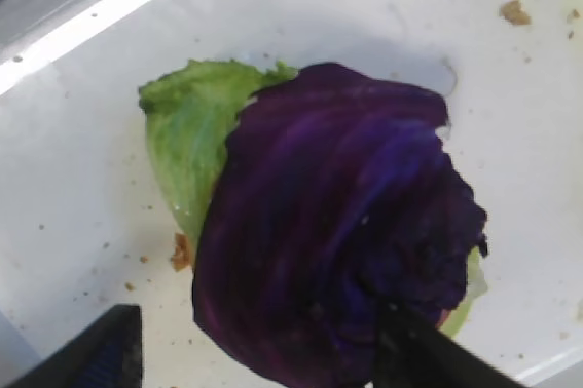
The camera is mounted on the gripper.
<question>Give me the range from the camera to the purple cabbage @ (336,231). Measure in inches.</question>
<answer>The camera is 5.1 inches from the purple cabbage @ (336,231).</answer>
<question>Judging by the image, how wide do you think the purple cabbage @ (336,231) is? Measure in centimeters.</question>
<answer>I'd say 7.6 centimeters.</answer>
